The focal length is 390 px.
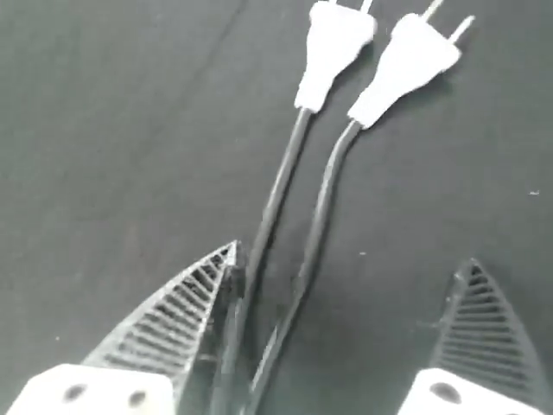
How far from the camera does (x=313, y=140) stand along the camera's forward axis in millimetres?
149

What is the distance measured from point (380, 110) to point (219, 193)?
0.068 m

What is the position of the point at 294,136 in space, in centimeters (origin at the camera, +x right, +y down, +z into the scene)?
(0.9, -2.5, 14.8)

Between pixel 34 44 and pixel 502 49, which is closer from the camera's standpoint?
pixel 502 49

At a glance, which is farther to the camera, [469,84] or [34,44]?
[34,44]

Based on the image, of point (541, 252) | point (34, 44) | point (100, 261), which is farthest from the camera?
point (34, 44)

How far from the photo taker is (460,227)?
0.134 m

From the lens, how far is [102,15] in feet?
0.571

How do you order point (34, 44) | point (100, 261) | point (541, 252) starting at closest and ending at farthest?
point (541, 252)
point (100, 261)
point (34, 44)

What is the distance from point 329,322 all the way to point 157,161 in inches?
3.52

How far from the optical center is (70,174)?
6.32 inches

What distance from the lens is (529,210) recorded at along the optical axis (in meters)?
0.132

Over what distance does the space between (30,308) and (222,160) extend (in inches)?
3.67

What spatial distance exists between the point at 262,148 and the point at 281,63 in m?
0.036

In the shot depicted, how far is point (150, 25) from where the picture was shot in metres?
0.169

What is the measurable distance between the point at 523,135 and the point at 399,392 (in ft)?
0.316

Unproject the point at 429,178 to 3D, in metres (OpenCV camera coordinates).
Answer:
(0.055, -0.008, 0.139)

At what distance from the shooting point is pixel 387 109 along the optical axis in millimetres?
147

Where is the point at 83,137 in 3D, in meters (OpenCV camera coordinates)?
(-0.078, -0.026, 0.163)

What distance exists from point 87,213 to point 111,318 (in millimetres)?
42

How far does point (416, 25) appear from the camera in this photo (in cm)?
14.8

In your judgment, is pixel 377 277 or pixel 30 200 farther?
pixel 30 200

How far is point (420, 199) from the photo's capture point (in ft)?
0.451
